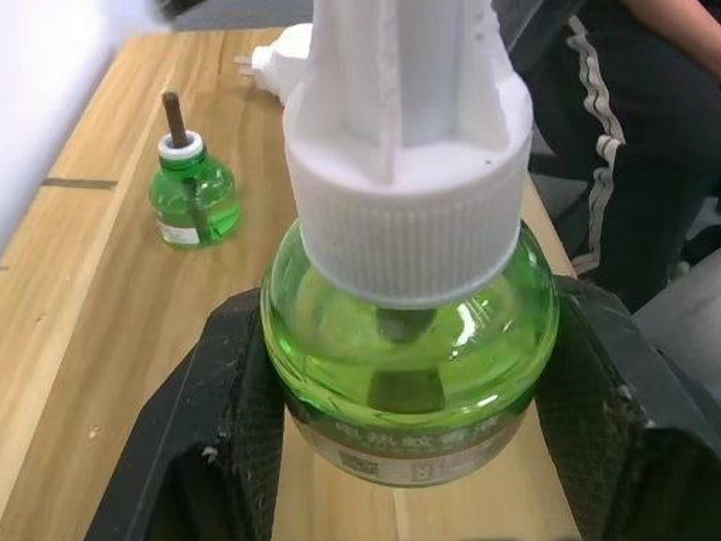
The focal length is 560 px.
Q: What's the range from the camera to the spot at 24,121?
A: ~33.7 centimetres
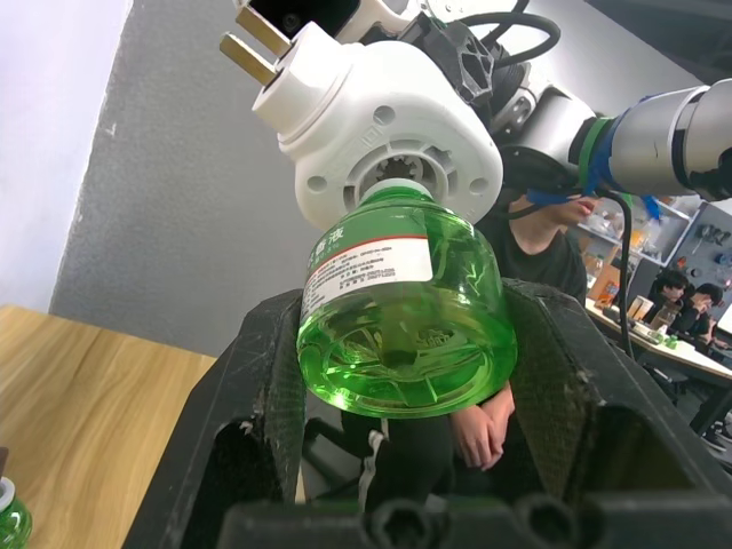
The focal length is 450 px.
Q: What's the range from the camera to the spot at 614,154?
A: ~29.1 centimetres
